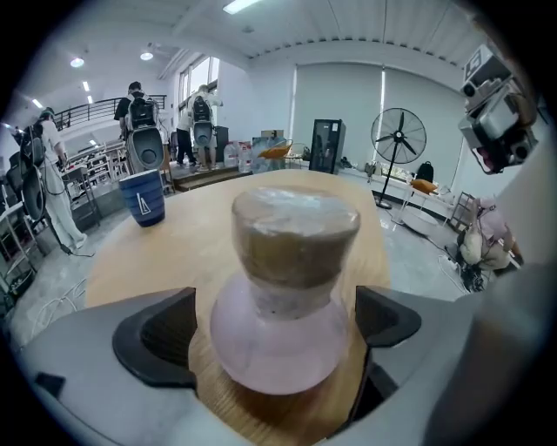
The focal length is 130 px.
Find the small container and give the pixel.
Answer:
(283, 296)

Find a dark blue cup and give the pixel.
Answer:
(144,198)

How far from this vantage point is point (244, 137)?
10.057ft

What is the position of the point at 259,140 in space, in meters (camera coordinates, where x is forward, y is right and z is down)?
(2.320, -0.409, -1.573)

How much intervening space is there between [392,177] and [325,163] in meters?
1.607

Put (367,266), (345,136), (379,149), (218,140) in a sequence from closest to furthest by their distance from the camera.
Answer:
1. (367,266)
2. (379,149)
3. (345,136)
4. (218,140)

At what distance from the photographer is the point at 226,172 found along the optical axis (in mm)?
2542

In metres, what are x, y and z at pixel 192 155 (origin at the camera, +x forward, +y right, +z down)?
(2.467, -1.996, -1.484)

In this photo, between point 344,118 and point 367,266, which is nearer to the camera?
point 367,266

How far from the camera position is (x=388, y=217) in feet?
4.766

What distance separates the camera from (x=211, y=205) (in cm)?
28.1

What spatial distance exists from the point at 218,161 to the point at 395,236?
3.657m

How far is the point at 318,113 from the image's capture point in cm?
219.3

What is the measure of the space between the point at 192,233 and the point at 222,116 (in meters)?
4.471

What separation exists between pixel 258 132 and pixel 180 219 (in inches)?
135.06

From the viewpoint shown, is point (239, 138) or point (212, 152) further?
point (239, 138)

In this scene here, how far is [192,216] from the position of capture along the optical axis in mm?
231

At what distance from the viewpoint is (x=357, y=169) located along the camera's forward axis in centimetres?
224.6

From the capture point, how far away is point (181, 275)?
120mm
